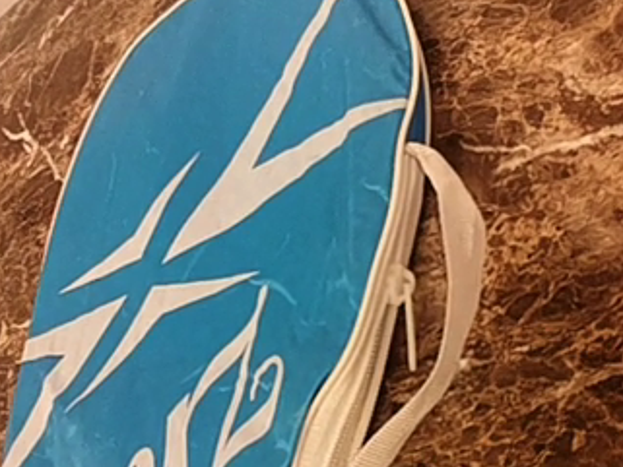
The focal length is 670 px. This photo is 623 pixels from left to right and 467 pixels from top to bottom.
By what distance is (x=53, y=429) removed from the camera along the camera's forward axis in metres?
0.288

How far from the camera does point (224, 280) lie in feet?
0.822

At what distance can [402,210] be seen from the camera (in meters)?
0.212

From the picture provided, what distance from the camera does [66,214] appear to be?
0.337m

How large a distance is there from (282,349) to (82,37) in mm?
325

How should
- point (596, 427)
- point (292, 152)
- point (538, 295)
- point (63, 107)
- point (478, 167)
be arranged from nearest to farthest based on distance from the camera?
1. point (596, 427)
2. point (538, 295)
3. point (478, 167)
4. point (292, 152)
5. point (63, 107)

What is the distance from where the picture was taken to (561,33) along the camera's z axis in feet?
0.722

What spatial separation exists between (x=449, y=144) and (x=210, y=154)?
10.5 cm

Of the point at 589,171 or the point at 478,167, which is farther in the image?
the point at 478,167

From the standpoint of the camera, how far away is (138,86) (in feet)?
1.109

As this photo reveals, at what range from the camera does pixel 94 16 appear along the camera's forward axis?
1.464 ft

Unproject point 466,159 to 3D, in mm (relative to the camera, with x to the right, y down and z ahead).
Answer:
(53, -26, 226)

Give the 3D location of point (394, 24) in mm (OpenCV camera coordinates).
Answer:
(30, -79, 241)

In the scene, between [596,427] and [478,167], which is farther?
[478,167]

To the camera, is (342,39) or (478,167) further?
(342,39)

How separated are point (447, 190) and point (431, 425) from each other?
0.075m

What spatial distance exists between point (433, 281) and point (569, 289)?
1.83 inches

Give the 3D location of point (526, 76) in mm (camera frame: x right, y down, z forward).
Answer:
(75, -57, 223)

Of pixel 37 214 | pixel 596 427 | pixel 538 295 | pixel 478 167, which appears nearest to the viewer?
pixel 596 427

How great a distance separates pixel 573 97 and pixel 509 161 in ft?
0.103

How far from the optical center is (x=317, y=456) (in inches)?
7.74

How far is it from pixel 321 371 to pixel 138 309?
104mm

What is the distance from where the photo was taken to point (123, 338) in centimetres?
27.6
